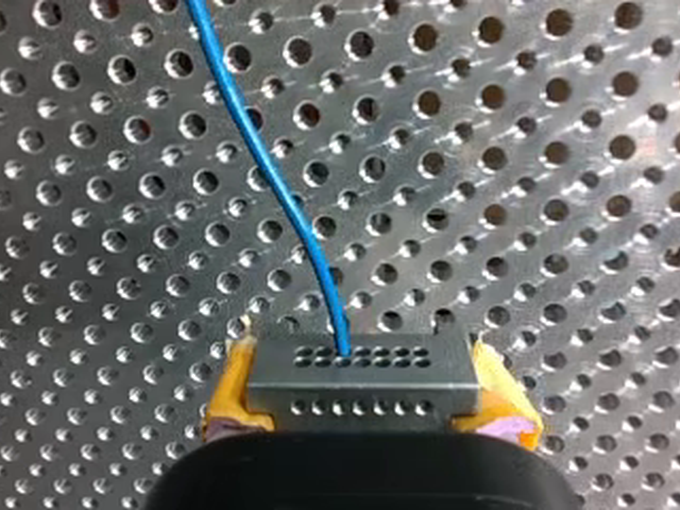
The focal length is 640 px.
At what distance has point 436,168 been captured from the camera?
22.0 centimetres

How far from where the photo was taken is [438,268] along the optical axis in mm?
237

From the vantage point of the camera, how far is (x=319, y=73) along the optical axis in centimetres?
20.9

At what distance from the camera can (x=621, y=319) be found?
0.757 feet

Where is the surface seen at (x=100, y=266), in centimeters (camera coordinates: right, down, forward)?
(-9.3, 0.5, 25.1)

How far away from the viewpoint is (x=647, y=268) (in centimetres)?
22.2

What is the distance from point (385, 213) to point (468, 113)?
0.148 feet

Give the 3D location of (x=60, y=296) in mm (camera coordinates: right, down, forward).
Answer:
(-111, 16, 256)

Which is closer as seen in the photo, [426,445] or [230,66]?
[426,445]

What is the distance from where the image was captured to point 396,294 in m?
0.238

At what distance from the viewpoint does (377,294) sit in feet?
0.783

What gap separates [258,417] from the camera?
0.122 meters

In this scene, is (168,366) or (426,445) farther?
(168,366)

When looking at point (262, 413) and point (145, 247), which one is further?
point (145, 247)

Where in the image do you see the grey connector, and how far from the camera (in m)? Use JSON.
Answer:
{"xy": [362, 372], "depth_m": 0.121}

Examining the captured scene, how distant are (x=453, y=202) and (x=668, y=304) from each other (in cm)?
8.9

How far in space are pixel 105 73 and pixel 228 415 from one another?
0.145m

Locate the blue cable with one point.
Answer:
(266, 175)

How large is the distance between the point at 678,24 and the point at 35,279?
24.2cm
